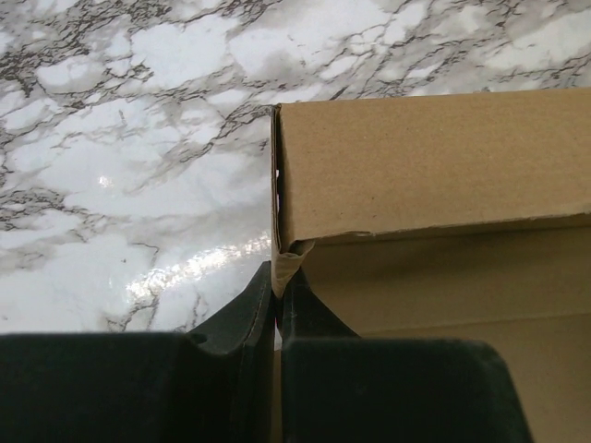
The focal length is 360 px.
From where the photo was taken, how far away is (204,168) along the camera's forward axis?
0.20 meters

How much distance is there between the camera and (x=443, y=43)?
21.1 centimetres

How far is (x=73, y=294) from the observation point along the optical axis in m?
0.20

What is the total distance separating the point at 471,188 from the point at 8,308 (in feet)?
0.78

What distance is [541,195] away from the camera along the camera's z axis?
0.09 meters

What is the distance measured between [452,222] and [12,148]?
0.792 feet

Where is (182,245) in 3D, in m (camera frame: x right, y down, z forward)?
(-0.064, 0.011, 0.201)

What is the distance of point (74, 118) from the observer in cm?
21.0

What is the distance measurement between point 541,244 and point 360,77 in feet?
0.44

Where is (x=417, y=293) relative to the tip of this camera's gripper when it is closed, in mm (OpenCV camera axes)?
(66, 14, 29)

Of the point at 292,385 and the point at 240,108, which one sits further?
the point at 240,108

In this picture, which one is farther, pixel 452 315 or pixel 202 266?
pixel 202 266

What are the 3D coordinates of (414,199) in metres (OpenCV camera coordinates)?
(0.029, -0.006, 0.090)

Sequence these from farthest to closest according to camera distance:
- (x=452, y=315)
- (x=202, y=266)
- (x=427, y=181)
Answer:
(x=202, y=266)
(x=452, y=315)
(x=427, y=181)

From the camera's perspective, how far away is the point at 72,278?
200mm

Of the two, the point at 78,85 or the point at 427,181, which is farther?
the point at 78,85

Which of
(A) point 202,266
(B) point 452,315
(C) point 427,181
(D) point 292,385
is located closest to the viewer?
(D) point 292,385

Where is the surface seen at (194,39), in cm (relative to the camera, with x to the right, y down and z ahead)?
(-6.2, -11.1, 21.4)

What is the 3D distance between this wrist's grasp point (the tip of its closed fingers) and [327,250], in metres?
0.04

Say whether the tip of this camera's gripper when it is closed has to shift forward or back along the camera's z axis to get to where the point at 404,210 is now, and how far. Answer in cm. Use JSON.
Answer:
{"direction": "back", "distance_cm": 6.1}

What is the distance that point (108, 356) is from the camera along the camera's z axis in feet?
0.10

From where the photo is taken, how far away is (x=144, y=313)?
197 mm

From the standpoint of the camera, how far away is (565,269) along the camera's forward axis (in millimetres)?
185

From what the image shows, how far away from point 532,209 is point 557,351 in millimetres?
135

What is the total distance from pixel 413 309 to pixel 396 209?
0.10 metres

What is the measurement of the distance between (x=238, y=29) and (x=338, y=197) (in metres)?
0.17

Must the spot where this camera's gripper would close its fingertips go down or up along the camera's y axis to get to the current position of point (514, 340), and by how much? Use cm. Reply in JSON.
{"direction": "down", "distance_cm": 3.8}
